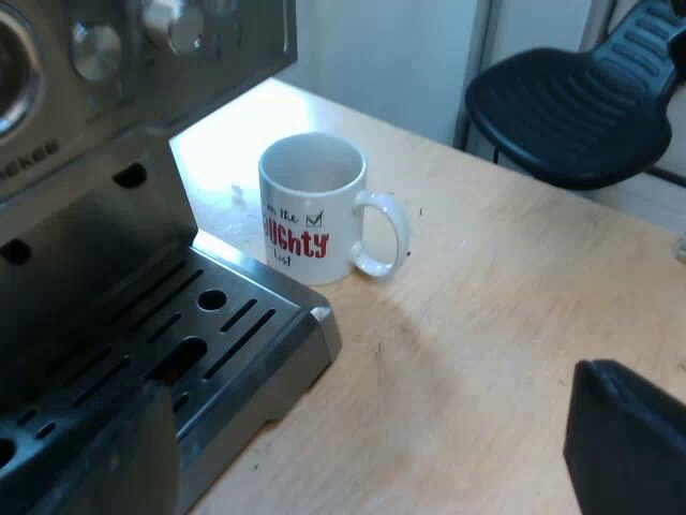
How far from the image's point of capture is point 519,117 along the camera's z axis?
1062 mm

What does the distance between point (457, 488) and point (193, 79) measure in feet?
0.928

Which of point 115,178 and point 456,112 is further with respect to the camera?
point 456,112

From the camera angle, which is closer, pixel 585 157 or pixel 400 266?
pixel 400 266

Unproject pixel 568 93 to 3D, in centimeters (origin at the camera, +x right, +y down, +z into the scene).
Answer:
(36.8, -30.5, 111.1)

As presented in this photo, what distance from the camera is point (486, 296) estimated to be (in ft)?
1.702

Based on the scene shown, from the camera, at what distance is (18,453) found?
0.346m

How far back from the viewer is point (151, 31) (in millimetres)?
233

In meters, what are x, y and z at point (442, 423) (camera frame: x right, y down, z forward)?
(0.060, 0.100, 0.434)

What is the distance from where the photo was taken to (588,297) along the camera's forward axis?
0.522 meters

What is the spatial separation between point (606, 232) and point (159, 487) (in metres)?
0.544

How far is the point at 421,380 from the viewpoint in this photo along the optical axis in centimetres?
45.8

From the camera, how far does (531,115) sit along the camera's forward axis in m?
1.065

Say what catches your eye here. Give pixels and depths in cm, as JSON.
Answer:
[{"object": "white mug", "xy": [312, 208], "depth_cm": 45.9}, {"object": "pale wooden worktop", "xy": [483, 354], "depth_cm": 47.7}, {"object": "steel machine", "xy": [97, 247], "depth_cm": 40.1}]

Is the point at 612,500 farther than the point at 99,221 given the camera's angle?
No

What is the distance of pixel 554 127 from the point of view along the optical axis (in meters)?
1.044

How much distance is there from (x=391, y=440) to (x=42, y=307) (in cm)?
22.9

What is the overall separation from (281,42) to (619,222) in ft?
1.330
